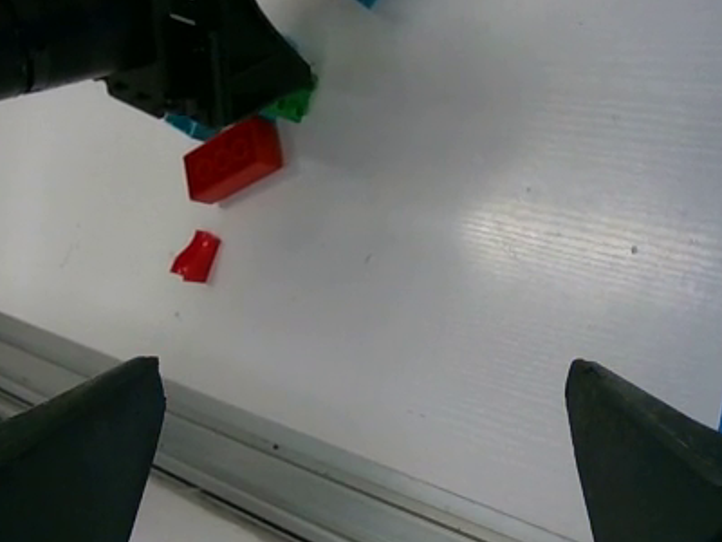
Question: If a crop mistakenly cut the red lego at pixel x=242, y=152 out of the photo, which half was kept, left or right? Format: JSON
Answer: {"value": "right"}

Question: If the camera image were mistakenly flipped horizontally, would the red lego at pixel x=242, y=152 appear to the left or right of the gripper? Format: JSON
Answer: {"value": "right"}

